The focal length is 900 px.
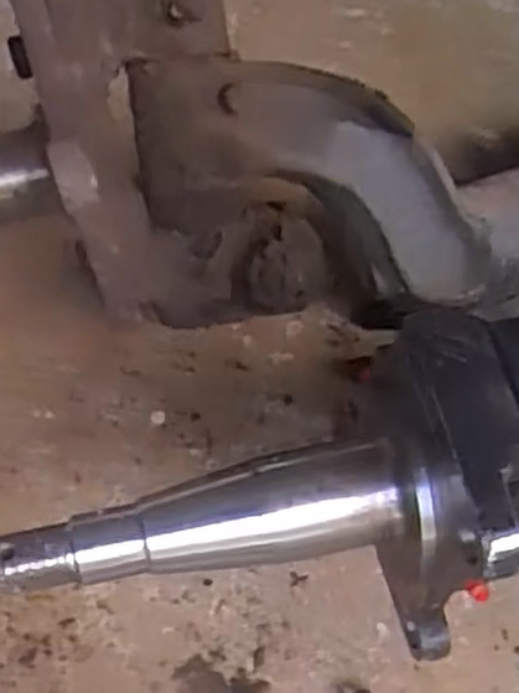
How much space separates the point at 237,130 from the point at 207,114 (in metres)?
0.016

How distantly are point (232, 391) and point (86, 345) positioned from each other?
0.313ft

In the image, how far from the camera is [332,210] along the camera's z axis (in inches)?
18.72

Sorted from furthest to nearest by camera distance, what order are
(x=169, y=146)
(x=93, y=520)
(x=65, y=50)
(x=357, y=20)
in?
(x=357, y=20) > (x=169, y=146) > (x=65, y=50) > (x=93, y=520)

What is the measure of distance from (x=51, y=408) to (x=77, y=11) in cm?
22.7

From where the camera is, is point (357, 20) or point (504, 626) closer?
point (504, 626)

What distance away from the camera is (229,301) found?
0.442 meters

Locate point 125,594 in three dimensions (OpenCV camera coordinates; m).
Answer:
(-0.071, 0.131, 0.470)

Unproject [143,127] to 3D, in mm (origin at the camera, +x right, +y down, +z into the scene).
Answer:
(-53, -99, 434)

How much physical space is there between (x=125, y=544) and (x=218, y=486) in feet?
0.122

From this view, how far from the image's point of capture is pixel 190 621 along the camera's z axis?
0.460 metres

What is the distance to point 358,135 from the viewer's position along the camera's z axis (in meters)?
0.477

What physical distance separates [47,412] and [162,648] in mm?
161

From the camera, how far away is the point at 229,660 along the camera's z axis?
44.8cm

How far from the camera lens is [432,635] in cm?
33.1

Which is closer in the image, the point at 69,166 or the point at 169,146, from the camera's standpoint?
the point at 69,166

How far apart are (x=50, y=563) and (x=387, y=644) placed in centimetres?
21.6

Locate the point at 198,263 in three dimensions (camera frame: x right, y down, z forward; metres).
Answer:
(-0.028, -0.038, 0.440)

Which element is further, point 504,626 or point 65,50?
point 504,626

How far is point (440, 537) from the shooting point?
307 millimetres

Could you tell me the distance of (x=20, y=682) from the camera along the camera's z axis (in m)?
0.441

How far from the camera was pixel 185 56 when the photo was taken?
0.420m

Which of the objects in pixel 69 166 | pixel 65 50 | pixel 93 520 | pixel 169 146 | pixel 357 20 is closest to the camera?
pixel 93 520
